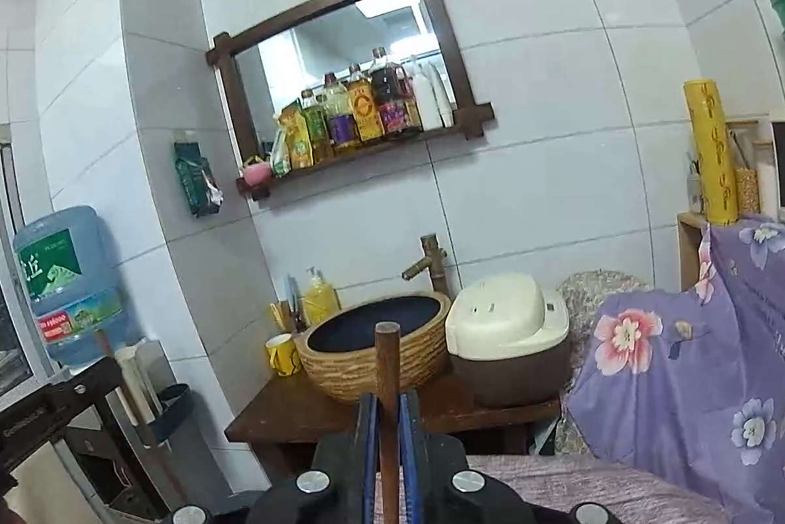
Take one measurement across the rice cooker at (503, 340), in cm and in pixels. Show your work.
Physical size ≈ 22.1 cm
Opposite edges: (447, 347), (568, 333)
Size in the image = √((568 − 447)² + (347 − 333)²) = 122 px
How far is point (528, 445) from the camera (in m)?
0.763
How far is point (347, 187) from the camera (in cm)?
112.3
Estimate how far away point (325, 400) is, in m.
0.958
